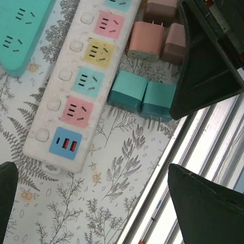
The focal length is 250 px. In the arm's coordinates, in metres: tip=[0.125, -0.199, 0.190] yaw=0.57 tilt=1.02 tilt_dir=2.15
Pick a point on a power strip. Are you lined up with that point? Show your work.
Power strip: pixel (79, 93)
Going straight down, the gripper lands at: (95, 171)
Error right in the image ≈ -0.020 m
Error up in the image ≈ 0.099 m
Image right, in the arm's axes = (cos(yaw), sin(yaw)) = (cos(0.57), sin(0.57)) = (0.842, 0.540)
Image up, in the arm's axes = (-sin(yaw), cos(yaw)) = (-0.540, 0.842)
Move = error right * image right + error up * image up = -0.020 * (0.842, 0.540) + 0.099 * (-0.540, 0.842) = (-0.070, 0.073) m
New position = tip + move = (0.125, -0.199) + (-0.070, 0.073) = (0.055, -0.126) m
Length of the move = sqrt((-0.070)^2 + 0.073^2) = 0.101 m
Lined up (within 0.02 m)? 0.101 >= 0.02, so no
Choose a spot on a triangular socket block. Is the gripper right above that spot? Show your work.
Triangular socket block: pixel (10, 18)
Going straight down, the gripper lands at: (95, 171)
Error right in the image ≈ -0.110 m
Error up in the image ≈ 0.199 m
Image right, in the arm's axes = (cos(yaw), sin(yaw)) = (cos(0.57), sin(0.57)) = (0.842, 0.540)
Image up, in the arm's axes = (-sin(yaw), cos(yaw)) = (-0.540, 0.842)
Move = error right * image right + error up * image up = -0.110 * (0.842, 0.540) + 0.199 * (-0.540, 0.842) = (-0.200, 0.108) m
New position = tip + move = (0.125, -0.199) + (-0.200, 0.108) = (-0.075, -0.091) m
Length of the move = sqrt((-0.200)^2 + 0.108^2) = 0.227 m
Lined up (within 0.02 m)? 0.227 >= 0.02, so no
